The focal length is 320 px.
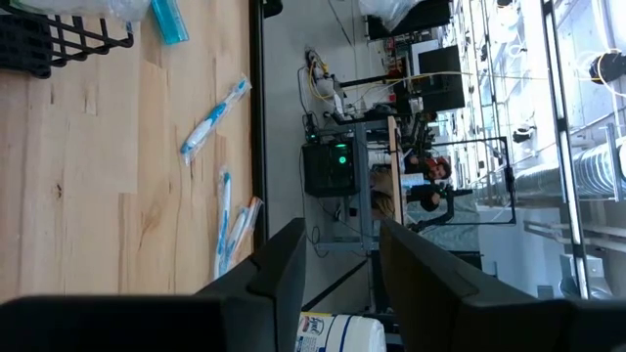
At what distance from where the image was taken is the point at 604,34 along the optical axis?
129.83 inches

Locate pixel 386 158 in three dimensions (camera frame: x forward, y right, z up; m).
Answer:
(3.422, 0.796, 0.198)

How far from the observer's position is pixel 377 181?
357.7 cm

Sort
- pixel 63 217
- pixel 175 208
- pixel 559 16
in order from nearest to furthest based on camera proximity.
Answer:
pixel 63 217 → pixel 175 208 → pixel 559 16

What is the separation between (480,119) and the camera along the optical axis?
4.177 meters

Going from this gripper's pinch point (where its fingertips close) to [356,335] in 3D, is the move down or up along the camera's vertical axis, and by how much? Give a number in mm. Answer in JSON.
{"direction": "down", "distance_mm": 161}

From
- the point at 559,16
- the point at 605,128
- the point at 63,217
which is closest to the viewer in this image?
the point at 63,217

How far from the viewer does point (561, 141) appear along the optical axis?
12.272ft

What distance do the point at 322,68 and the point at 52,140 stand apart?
361.8 cm

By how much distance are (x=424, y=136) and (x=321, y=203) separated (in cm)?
133.5

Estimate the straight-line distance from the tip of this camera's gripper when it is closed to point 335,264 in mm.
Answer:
3920

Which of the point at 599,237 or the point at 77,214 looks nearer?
the point at 77,214

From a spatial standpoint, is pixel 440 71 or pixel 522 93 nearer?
pixel 440 71

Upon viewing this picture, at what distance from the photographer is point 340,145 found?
10.185ft

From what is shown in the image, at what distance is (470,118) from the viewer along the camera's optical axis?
13.863ft

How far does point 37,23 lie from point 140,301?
306 millimetres

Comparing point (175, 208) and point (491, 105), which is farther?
point (491, 105)

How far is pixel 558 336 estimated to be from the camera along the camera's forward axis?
0.037 meters

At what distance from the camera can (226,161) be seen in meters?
0.475

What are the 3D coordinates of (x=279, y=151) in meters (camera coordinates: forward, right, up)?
(2.684, -0.284, 0.221)

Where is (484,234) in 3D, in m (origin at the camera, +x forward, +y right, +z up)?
(4.603, 2.505, -0.830)

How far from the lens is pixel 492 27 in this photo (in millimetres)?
4204

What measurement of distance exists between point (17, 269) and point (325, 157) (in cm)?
293.7

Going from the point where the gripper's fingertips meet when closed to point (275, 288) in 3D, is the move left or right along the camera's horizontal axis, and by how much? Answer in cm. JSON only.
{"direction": "left", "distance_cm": 1.8}

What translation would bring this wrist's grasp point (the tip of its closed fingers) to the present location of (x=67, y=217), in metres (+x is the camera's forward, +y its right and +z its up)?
(0.152, -0.214, -0.015)

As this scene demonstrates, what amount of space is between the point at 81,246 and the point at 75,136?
0.095 m

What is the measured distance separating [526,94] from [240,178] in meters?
4.614
